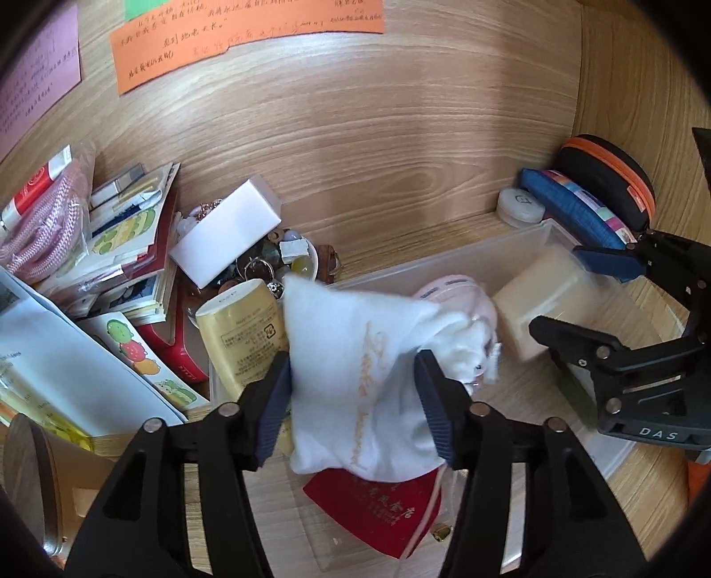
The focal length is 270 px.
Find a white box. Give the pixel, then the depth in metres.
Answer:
[226, 235], 0.149 metres

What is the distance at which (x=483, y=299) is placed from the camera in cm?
14.9

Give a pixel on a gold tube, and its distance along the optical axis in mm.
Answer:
[242,329], 109 mm

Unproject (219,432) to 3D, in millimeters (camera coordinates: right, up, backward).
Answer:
(-40, -42, -64)

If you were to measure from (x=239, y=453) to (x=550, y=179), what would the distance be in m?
0.380

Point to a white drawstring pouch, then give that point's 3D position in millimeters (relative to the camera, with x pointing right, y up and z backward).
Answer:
[360, 378], at (2, -38, -109)

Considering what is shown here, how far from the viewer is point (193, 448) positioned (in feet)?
0.204

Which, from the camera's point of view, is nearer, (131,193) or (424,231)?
(131,193)

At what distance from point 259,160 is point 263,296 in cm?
13.3

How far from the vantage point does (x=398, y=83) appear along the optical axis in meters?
0.182

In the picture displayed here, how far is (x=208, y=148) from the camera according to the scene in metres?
0.167

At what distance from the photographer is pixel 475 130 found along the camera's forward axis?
0.773ft

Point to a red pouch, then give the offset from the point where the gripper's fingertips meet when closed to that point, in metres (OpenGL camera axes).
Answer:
(378, 507), offset (0.012, -0.081, 0.021)

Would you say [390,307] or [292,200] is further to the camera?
[292,200]

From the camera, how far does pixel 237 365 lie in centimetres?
11.0

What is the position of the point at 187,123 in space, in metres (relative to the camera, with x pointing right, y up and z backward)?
(-0.124, 0.121, -0.146)

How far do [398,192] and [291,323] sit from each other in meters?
0.193

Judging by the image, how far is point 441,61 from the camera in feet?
0.568

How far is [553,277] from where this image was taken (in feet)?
0.466

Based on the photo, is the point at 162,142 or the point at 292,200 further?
the point at 292,200

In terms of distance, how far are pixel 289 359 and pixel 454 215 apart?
0.270 meters

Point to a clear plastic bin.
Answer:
[480, 253]
